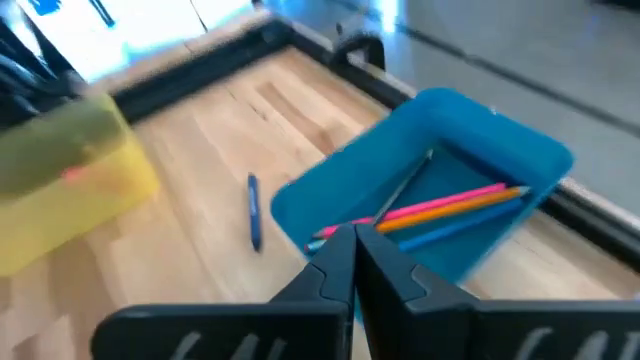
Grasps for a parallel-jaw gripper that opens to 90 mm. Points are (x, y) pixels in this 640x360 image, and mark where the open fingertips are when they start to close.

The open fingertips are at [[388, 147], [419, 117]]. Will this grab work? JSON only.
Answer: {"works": false, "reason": "too_narrow"}

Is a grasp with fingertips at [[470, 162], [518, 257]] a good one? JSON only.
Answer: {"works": false, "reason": "slips"}

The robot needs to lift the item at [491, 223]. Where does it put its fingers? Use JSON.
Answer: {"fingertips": [[417, 197], [513, 260]]}

